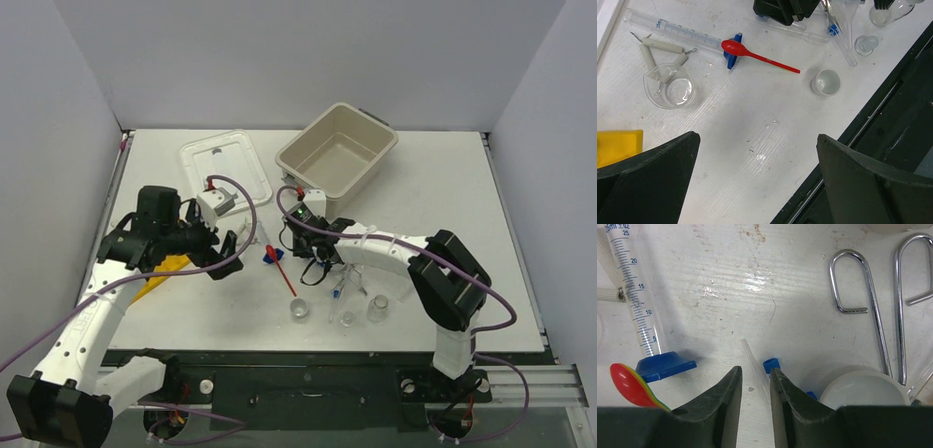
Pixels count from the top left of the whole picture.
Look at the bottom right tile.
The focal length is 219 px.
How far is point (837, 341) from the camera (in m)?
0.175
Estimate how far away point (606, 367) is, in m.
0.205
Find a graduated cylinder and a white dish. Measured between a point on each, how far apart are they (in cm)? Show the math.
Graduated cylinder: pixel (633, 299), depth ≈ 16.1 cm
White dish: pixel (865, 387), depth ≈ 16.1 cm
Gap across the image ≈ 18.4 cm
Depth gap = 16.1 − 16.1 = 0.0 cm
Distance = √(gap across the image² + depth gap²) = √(18.4² + 0.0²) = 18.4 cm
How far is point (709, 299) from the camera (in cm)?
18.2
